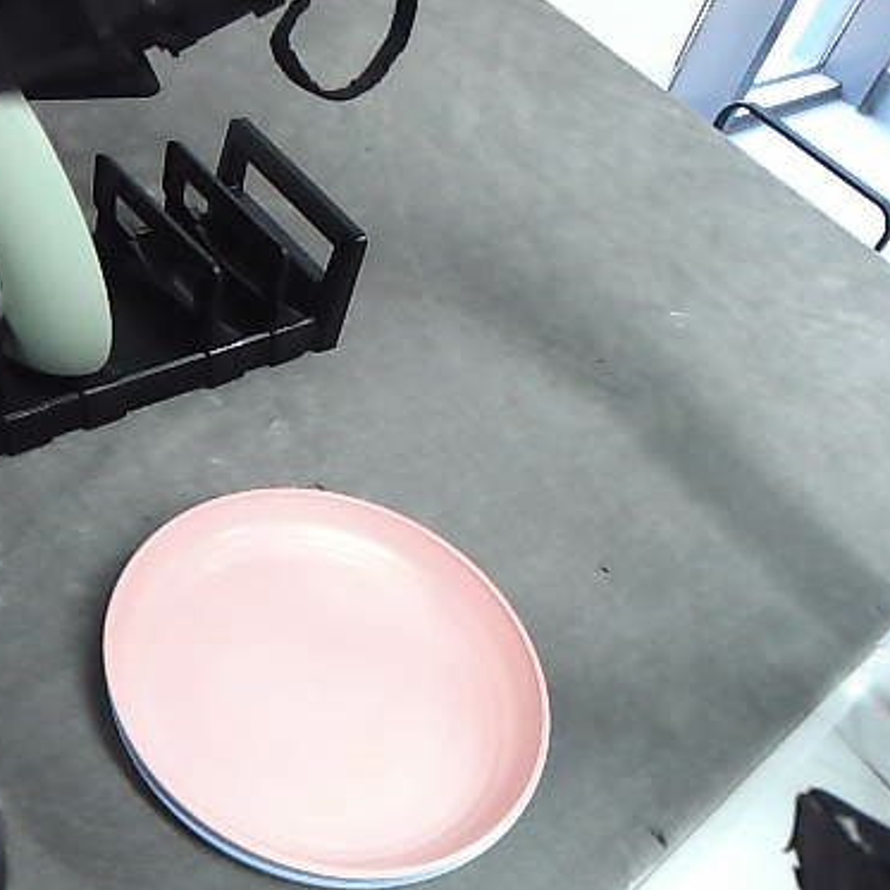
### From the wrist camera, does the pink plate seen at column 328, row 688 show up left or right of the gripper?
left

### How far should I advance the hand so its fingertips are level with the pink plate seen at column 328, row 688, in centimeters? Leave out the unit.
33.8

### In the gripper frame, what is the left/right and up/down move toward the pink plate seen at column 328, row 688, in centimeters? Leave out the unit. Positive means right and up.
-3.5, -15.3

